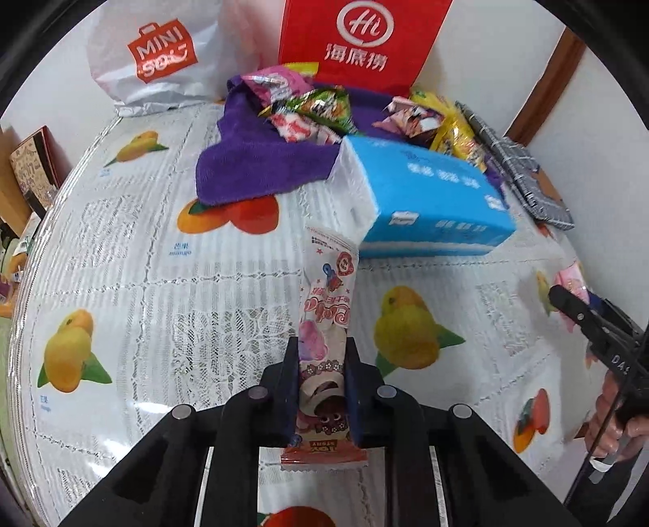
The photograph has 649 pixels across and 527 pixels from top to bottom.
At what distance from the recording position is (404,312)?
0.560 ft

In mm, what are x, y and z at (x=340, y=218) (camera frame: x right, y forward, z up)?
(16, 193, 50)

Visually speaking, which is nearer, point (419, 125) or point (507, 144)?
point (419, 125)

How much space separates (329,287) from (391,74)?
0.395 metres

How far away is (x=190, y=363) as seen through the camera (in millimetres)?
125

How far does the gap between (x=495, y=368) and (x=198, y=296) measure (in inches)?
9.09

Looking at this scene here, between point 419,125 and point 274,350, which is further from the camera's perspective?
point 419,125

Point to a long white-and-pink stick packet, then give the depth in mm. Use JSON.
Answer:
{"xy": [329, 308], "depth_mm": 105}

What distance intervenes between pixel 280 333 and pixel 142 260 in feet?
0.381

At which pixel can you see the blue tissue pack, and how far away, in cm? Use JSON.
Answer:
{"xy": [422, 195], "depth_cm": 14.8}

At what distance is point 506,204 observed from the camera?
288 mm

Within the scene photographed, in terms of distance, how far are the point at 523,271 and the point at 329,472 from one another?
0.298 metres

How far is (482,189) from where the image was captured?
17.6 cm

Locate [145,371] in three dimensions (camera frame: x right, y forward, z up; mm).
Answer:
(-104, 116, -54)

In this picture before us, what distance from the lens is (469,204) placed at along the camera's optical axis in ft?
0.523

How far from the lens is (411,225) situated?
15.0 cm

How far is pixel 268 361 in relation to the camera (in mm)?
134

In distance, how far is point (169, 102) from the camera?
0.249 meters

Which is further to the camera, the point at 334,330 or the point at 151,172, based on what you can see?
the point at 151,172
